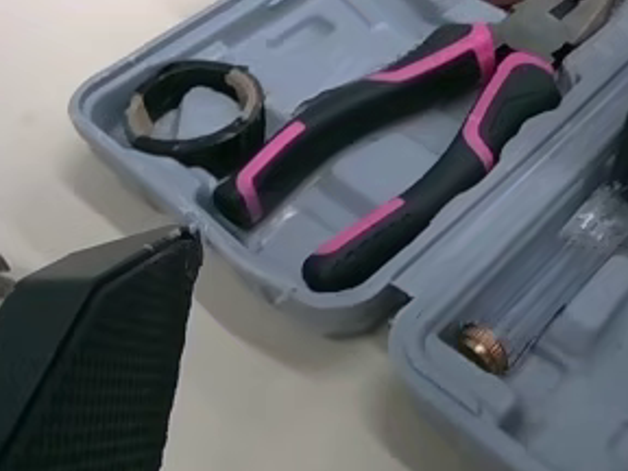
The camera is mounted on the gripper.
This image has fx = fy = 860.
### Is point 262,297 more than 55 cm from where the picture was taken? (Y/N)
N

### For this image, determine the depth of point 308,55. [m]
0.280 m

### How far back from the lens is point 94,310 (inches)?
3.0 in

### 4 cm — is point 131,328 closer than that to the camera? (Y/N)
N

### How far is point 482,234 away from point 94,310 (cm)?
15.1 cm

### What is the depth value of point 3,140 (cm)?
28.8 cm

